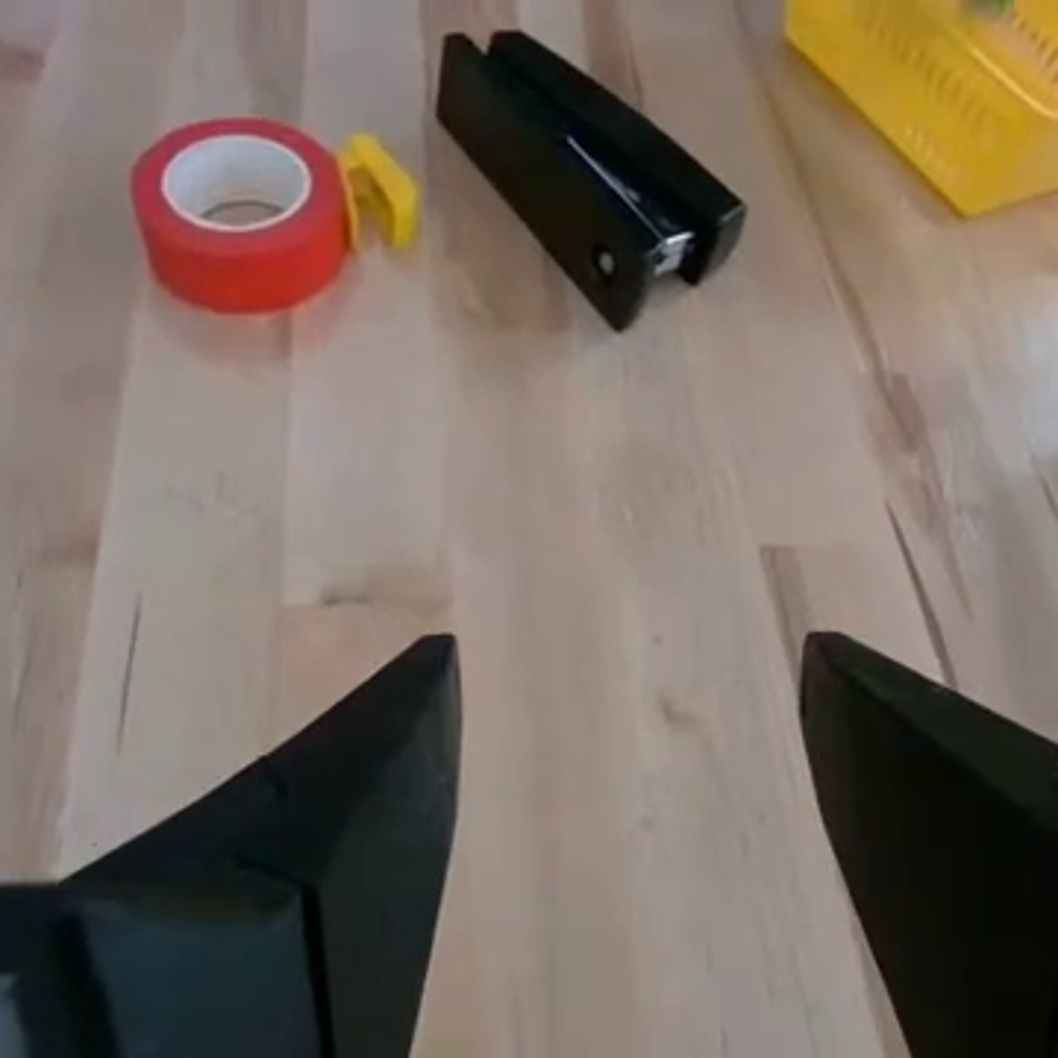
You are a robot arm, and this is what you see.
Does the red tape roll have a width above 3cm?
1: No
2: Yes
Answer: 2
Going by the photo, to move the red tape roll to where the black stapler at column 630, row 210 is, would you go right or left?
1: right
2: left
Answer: 1
